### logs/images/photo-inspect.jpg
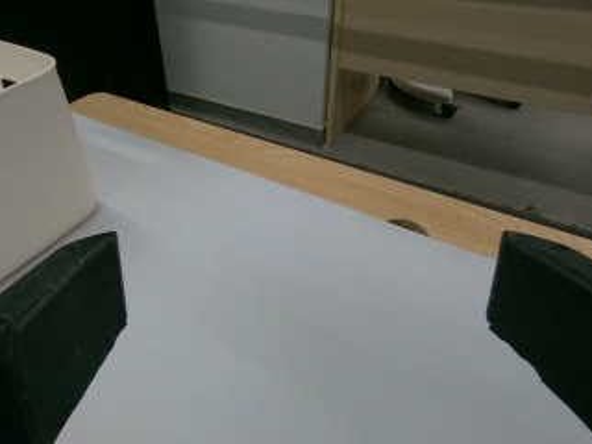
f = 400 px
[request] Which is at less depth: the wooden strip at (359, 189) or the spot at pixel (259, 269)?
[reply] the spot at pixel (259, 269)
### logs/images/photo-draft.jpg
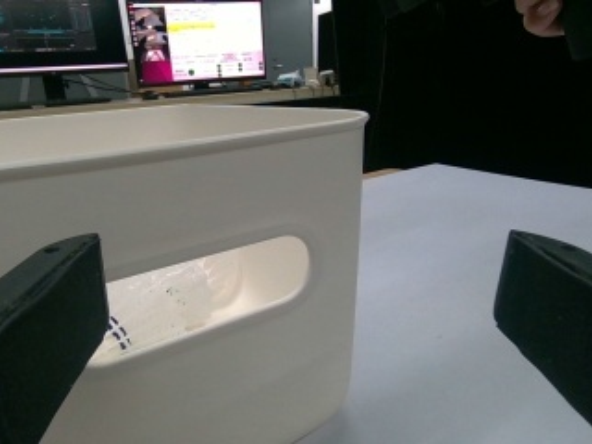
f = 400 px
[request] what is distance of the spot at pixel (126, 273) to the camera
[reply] 0.113 metres
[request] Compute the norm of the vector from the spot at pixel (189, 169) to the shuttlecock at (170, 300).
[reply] 0.210 metres
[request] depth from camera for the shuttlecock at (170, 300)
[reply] 0.300 metres
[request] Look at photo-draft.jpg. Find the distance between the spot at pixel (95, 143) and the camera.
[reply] 0.322 metres
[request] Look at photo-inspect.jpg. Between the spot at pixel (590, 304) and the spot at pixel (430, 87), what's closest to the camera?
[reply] the spot at pixel (590, 304)
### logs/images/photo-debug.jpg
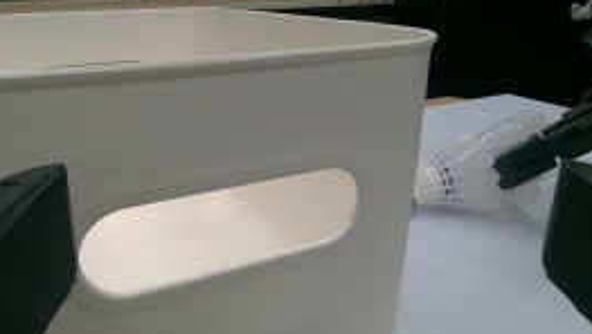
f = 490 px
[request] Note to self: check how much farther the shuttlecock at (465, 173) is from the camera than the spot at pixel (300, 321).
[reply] 0.201 metres
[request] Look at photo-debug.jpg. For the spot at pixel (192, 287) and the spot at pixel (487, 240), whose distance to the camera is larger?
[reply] the spot at pixel (487, 240)
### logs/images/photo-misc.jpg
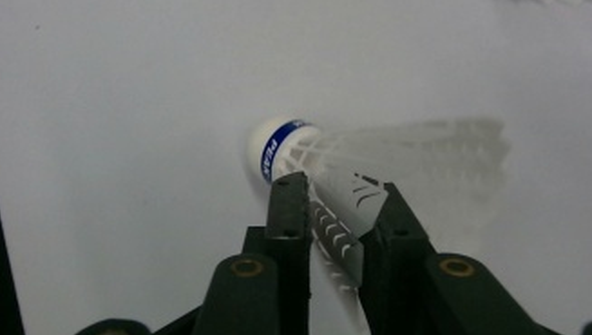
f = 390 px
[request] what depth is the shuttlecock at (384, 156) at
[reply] 0.144 metres
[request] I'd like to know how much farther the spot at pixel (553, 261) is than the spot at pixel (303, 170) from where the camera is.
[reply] 0.023 metres
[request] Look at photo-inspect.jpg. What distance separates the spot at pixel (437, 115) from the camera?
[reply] 1.831 metres
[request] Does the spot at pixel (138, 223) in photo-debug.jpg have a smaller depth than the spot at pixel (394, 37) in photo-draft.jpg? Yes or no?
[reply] yes
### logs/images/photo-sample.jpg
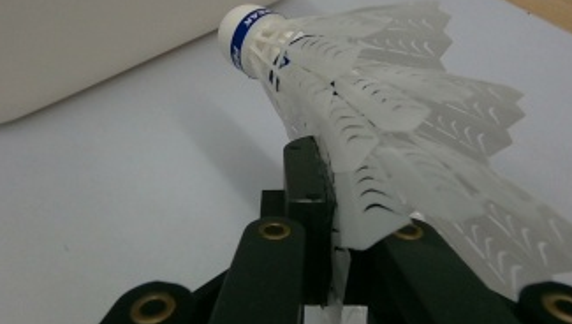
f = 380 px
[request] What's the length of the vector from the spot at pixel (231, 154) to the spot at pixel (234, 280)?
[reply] 0.150 metres
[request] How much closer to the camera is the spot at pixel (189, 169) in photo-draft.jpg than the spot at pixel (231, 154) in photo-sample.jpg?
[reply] 0.090 metres
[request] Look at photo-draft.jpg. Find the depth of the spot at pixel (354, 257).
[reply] 0.175 metres
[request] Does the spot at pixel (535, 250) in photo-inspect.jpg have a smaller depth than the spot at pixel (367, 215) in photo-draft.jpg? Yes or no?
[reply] yes
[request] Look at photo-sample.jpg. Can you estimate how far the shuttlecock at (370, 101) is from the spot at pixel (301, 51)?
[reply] 0.033 metres
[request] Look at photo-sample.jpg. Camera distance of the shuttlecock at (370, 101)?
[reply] 0.102 metres
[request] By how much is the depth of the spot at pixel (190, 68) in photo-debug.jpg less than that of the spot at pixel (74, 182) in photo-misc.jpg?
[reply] 0.037 metres
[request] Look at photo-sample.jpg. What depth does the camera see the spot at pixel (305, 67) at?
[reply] 0.118 metres
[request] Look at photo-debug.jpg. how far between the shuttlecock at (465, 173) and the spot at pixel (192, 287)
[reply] 0.279 metres
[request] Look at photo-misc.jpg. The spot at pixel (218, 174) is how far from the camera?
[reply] 0.155 metres
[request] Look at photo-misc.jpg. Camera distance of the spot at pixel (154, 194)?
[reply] 0.153 metres
